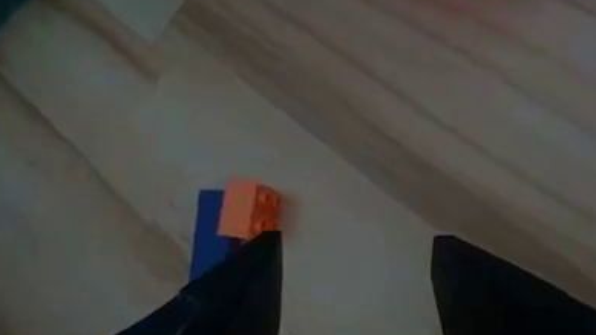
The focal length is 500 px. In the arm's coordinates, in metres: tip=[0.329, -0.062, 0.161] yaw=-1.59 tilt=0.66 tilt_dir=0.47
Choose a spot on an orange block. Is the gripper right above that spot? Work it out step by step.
Orange block: at (230, 219)
Going straight down, the gripper lands at: (444, 265)
Offset right in the picture ≈ -0.109 m
Offset up in the picture ≈ 0.024 m
Picture right, in the arm's axes = (cos(yaw), sin(yaw)) = (cos(-1.59), sin(-1.59)) = (-0.019, -1.000)
Picture up, in the arm's axes = (-sin(yaw), cos(yaw)) = (1.000, -0.019)
Move = offset right × picture right + offset up × picture up = -0.109 × (-0.019, -1.000) + 0.024 × (1.000, -0.019) = (0.026, 0.109) m
Goal = tip + move = (0.329, -0.062) + (0.026, 0.109) = (0.355, 0.047) m
Length of the move = √(0.026² + 0.109²) = 0.112 m
Lined up (within 0.02 m)? 0.112 ≥ 0.02, so no
